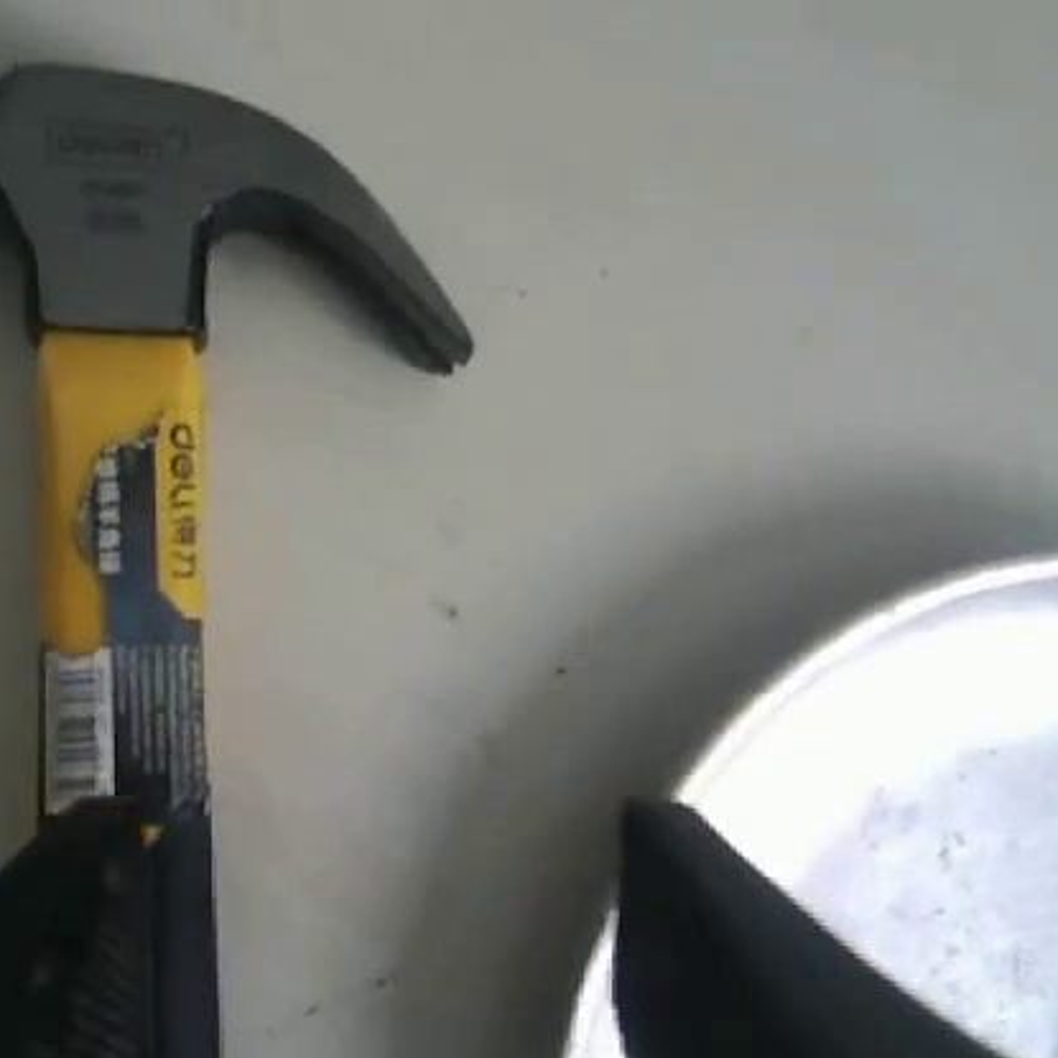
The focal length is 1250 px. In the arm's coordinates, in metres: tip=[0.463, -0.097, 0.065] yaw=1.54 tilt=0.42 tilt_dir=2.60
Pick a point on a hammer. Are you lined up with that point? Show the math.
Hammer: pixel (110, 177)
Going straight down, the gripper lands at: (281, 755)
Gap right in the image ≈ -0.027 m
Gap up in the image ≈ 0.086 m
Image right, in the arm's axes = (cos(yaw), sin(yaw)) = (cos(1.54), sin(1.54)) = (0.031, 1.000)
Image up, in the arm's axes = (-sin(yaw), cos(yaw)) = (-1.000, 0.031)
Move = gap right · image right + gap up · image up = -0.027 · (0.031, 1.000) + 0.086 · (-1.000, 0.031) = (-0.087, -0.024) m
New position = tip + move = (0.463, -0.097) + (-0.087, -0.024) = (0.376, -0.121) m
Distance to move = √((-0.087)² + (-0.024)²) = 0.090 m
Lined up (within 0.02 m)? 0.090 ≥ 0.02, so no
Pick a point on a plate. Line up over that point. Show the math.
Plate: pixel (964, 778)
Going straight down, the gripper lands at: (281, 755)
Gap right in the image ≈ 0.120 m
Gap up in the image ≈ -0.006 m
Image right, in the arm's axes = (cos(yaw), sin(yaw)) = (cos(1.54), sin(1.54)) = (0.031, 1.000)
Image up, in the arm's axes = (-sin(yaw), cos(yaw)) = (-1.000, 0.031)
Move = gap right · image right + gap up · image up = 0.120 · (0.031, 1.000) + (-0.006) · (-1.000, 0.031) = (0.010, 0.120) m
New position = tip + move = (0.463, -0.097) + (0.010, 0.120) = (0.473, 0.023) m
Distance to move = √(0.010² + 0.120²) = 0.120 m
Lined up already (within 0.02 m)? 0.120 ≥ 0.02, so no
